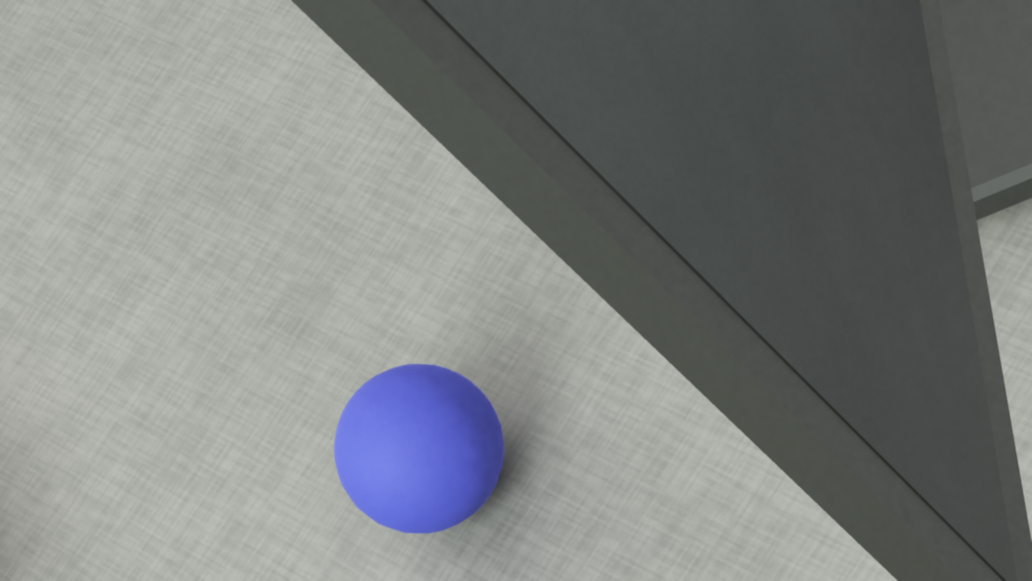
By my estimate, the surface at x=62, y=495 is 90.9 cm from the camera.
Measured from the camera, the ball located at x=419, y=448 is 80.8 cm away.
The surface at x=928, y=540 appears at a camera distance of 57.8 cm.
